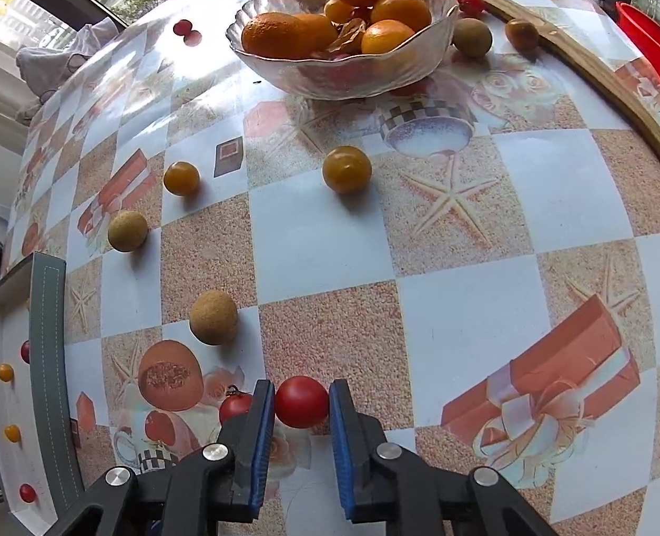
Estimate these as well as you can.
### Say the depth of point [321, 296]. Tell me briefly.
Point [321, 296] sits about 0.145 m away.

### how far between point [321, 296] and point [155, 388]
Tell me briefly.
I get 0.113 m.

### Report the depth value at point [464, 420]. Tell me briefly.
I'd say 0.115 m.

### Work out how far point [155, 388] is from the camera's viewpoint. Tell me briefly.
0.159 m from the camera.

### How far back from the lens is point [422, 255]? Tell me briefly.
Around 0.136 m.

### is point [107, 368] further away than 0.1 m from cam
yes

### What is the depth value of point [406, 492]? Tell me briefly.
It's about 0.059 m away.

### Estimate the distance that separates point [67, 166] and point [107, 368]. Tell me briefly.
approx 0.246 m

